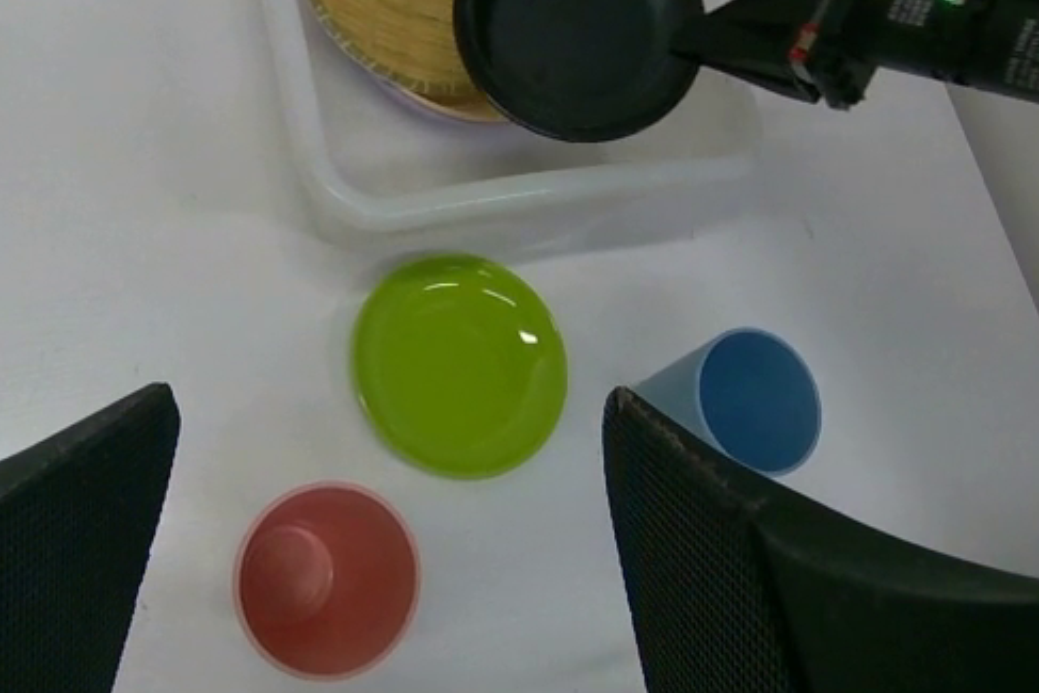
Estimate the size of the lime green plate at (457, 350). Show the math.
Physical size: about 14.8 cm
Opposite edges: (459, 256), (459, 476)
Size in pixels = 476 - 256 = 220 px
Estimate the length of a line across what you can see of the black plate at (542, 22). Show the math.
Physical size: about 13.4 cm
Opposite edges: (455, 22), (681, 22)
Size in pixels = 681 - 455 = 226 px
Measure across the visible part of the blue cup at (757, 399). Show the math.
Physical size: about 9.1 cm
Opposite edges: (689, 354), (815, 438)
Size in pixels = sqrt((815 - 689)^2 + (438 - 354)^2) = 151 px
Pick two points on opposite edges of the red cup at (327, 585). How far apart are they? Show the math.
Physical size: about 8.6 cm
Opposite edges: (327, 482), (327, 679)
Size in pixels = 679 - 482 = 197 px
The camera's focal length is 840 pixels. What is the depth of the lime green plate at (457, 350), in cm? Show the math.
Distance = focal length * physical size / size in pixels = 840 * 14.8 / 220 = 56.5 cm
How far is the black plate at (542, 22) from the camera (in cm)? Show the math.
Distance = focal length * physical size / size in pixels = 840 * 13.4 / 226 = 49.8 cm
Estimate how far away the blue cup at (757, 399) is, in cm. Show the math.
Distance = focal length * physical size / size in pixels = 840 * 9.1 / 151 = 50.6 cm
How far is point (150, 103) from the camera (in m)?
0.551
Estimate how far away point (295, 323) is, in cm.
53.9
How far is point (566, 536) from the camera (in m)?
0.553
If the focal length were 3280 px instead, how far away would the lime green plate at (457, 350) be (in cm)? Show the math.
Distance = focal length * physical size / size in pixels = 3280 * 14.8 / 220 = 220.7 cm
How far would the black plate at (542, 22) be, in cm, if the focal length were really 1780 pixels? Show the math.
Distance = focal length * physical size / size in pixels = 1780 * 13.4 / 226 = 105.5 cm
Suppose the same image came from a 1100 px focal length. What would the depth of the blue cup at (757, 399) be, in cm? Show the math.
Distance = focal length * physical size / size in pixels = 1100 * 9.1 / 151 = 66.3 cm
